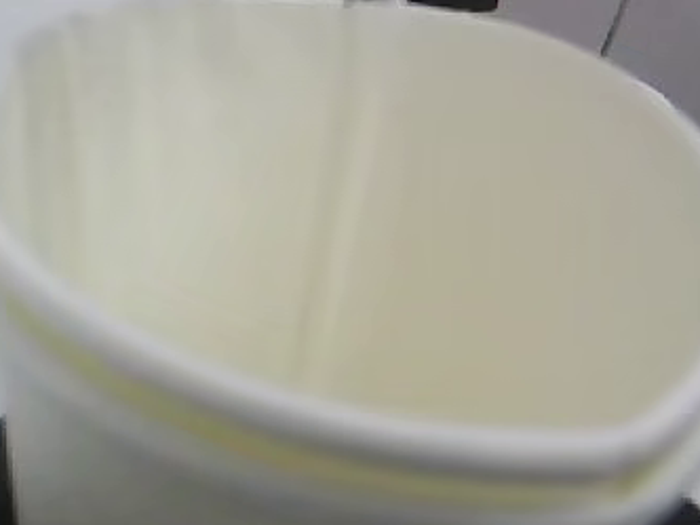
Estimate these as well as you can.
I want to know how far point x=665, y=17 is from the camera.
Approx. 1845 millimetres.
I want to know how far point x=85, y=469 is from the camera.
Approx. 74 millimetres.
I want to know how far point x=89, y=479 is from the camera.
Approx. 74 millimetres.
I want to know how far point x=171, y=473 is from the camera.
Approx. 68 millimetres.
